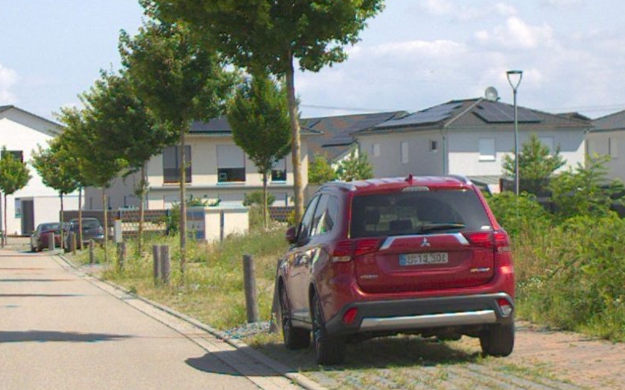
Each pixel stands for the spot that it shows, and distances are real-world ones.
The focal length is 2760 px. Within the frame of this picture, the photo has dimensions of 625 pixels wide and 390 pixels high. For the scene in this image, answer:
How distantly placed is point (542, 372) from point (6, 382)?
14.9 feet

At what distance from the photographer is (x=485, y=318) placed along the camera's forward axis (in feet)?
79.9

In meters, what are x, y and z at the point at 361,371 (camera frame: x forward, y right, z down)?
(24.18, 0.43, 1.53)

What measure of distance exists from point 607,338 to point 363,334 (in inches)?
133

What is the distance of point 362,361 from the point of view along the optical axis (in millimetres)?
24949

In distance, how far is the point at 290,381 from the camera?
2358 centimetres

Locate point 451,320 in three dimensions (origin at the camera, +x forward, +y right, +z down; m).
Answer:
(24.31, 1.22, 1.10)

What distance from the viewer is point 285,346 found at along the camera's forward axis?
91.7 feet

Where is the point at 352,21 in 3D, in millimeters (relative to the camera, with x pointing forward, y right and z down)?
(30791, 447, -1918)

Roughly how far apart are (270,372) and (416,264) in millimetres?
1654

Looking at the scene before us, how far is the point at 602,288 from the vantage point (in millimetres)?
31417

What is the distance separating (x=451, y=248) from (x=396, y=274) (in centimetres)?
53

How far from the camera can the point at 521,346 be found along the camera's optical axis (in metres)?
25.1

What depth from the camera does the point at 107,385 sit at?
75.9 feet

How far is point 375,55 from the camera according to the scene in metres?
31.6

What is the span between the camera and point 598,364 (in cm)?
2361
